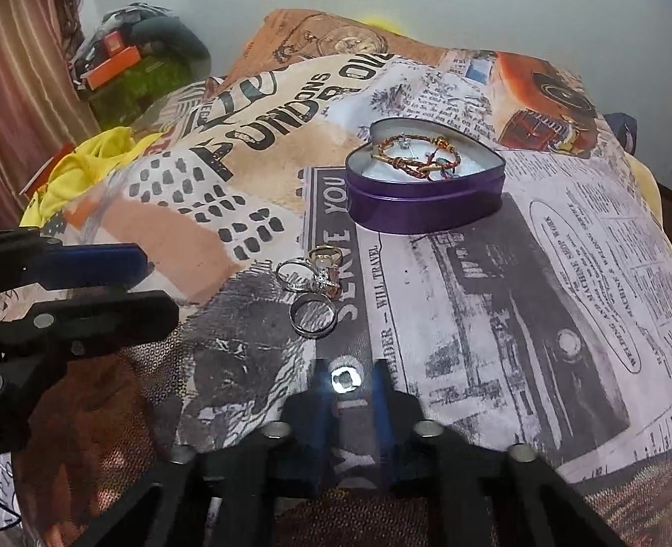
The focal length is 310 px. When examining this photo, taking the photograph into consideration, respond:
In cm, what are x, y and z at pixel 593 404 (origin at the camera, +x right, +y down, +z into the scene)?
(10.8, 5.3, 8.7)

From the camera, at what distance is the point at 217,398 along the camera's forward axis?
4.18 inches

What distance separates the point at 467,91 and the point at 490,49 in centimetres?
111.0

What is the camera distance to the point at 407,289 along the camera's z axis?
143 mm

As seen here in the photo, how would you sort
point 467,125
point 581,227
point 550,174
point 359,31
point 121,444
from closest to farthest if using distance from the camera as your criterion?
point 121,444 < point 581,227 < point 550,174 < point 467,125 < point 359,31

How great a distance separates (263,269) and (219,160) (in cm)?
9.8

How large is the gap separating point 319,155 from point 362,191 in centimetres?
8.5

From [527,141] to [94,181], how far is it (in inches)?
26.27

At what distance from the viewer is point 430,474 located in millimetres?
60

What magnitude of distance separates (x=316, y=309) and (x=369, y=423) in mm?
58

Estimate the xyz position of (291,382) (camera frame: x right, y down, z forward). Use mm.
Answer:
(-18, 43, 116)

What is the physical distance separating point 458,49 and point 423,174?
0.72m

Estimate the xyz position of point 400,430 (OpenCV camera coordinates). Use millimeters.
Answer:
(18, 43, 76)

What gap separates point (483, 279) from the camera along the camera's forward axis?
140 mm

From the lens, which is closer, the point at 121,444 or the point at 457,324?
the point at 121,444

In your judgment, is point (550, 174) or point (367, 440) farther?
point (550, 174)

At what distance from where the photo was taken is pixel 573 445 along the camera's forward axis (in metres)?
0.08

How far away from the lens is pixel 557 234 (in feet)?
0.52

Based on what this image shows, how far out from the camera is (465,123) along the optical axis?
0.24 m

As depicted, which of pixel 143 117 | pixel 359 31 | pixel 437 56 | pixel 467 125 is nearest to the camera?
pixel 467 125

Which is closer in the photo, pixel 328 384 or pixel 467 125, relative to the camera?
pixel 328 384

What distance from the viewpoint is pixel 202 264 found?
13.9 centimetres

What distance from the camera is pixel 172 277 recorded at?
0.13 m
